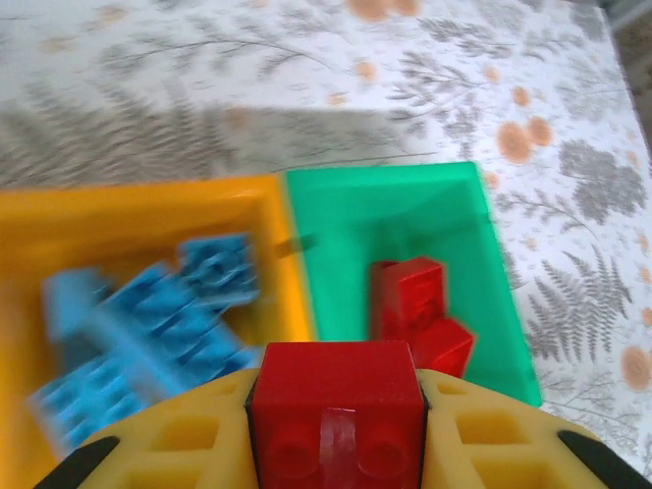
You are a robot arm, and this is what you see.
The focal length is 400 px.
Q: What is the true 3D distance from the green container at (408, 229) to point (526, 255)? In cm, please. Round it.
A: I'd say 13cm.
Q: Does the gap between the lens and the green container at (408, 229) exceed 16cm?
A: Yes.
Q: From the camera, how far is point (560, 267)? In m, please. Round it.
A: 0.35m from the camera.
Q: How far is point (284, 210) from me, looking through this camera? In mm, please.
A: I'd say 179mm.
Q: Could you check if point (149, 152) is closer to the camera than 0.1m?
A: No.
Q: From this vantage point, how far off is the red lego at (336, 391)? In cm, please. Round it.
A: Somewhere near 7cm.
